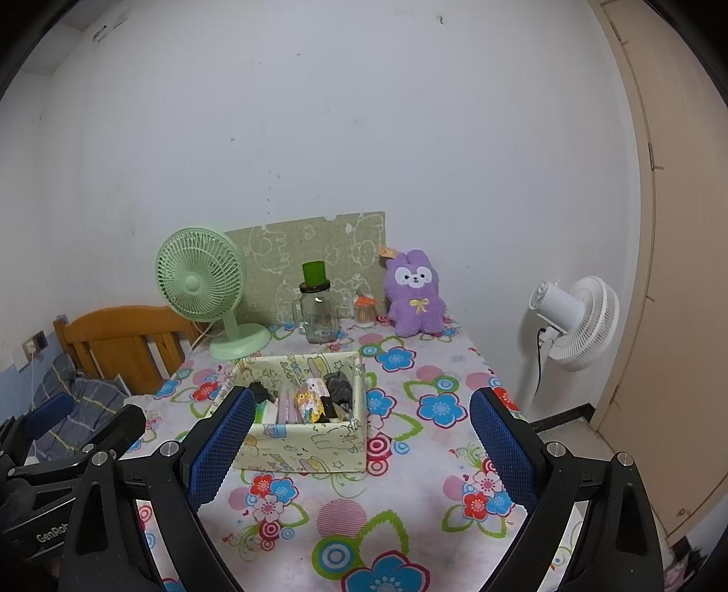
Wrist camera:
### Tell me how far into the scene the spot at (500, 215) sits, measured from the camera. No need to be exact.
About 0.70 metres

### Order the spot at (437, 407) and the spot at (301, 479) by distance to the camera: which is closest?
The spot at (301, 479)

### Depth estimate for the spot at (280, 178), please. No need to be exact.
About 0.65 metres

